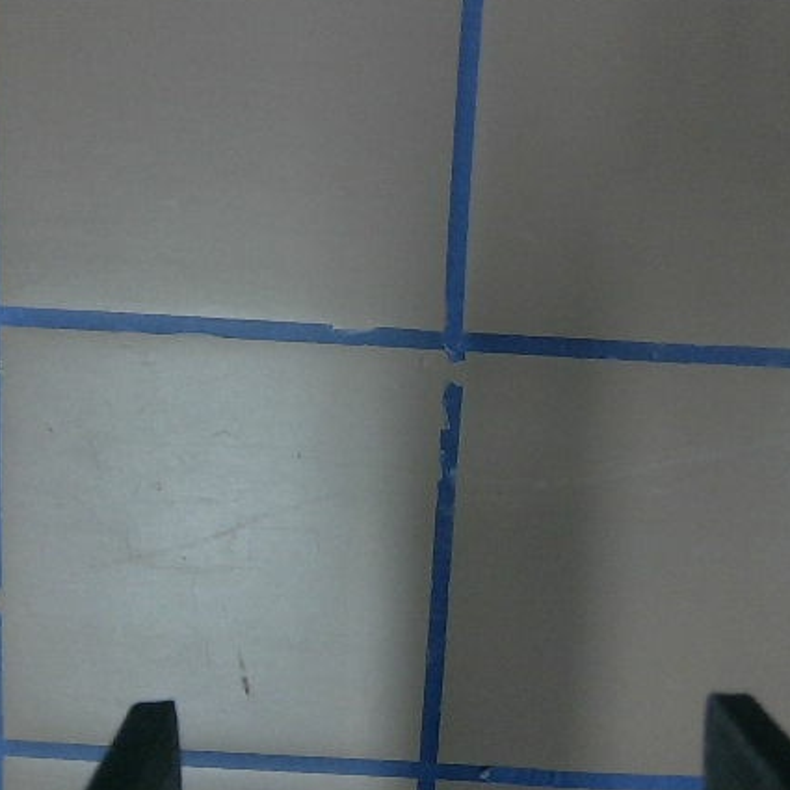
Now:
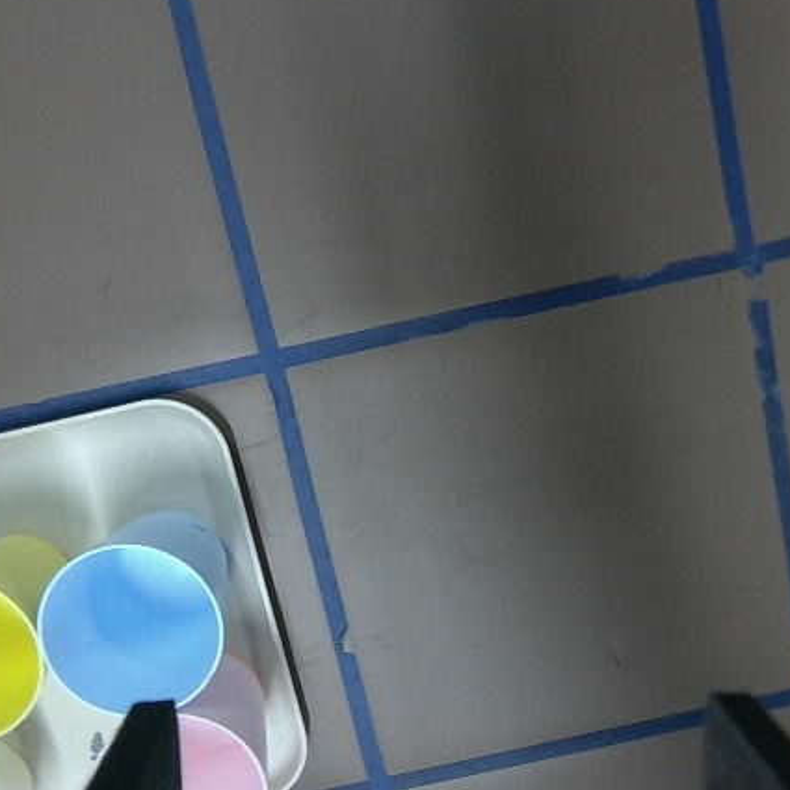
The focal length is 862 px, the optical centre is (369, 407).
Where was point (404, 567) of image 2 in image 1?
[67, 544]
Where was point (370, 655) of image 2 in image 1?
[15, 619]
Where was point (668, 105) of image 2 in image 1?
[410, 182]
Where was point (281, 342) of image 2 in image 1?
[1, 300]
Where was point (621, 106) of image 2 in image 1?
[367, 172]
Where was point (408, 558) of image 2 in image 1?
[72, 537]
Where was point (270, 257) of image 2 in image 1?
[9, 218]
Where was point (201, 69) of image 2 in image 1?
out of view
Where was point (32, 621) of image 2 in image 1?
out of view
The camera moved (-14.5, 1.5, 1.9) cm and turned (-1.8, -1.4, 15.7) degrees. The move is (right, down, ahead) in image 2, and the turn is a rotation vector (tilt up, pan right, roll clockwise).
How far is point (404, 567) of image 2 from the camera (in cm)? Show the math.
Match in image 1: (67, 544)
Lens distortion: small
Corrected for the turn = (67, 544) rotated by (1.8, 1.4, -15.7) degrees = (136, 588)
Disparity in x = 136 - 404 = -268 px
Pixels from centre = 136 - 369 = -233 px
Depth = (focal length * move right - pixels from centre * move ahead) / disparity = (862 * (-14.5) - (-233) * 1.9) / (-268) = (-12499 - (-442.7)) / (-268) = -12056.3 / (-268) = 45.0 cm
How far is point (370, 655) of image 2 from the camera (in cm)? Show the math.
Match in image 1: (15, 619)
Lens distortion: small
Corrected for the turn = (15, 619) rotated by (1.8, 1.4, -15.7) degrees = (107, 672)
Disparity in x = 107 - 370 = -263 px
Pixels from centre = 107 - 369 = -262 px
Depth = (focal length * move right - pixels from centre * move ahead) / disparity = (862 * (-14.5) - (-262) * 1.9) / (-263) = (-12499 - (-497.8)) / (-263) = -12001.2 / (-263) = 45.6 cm
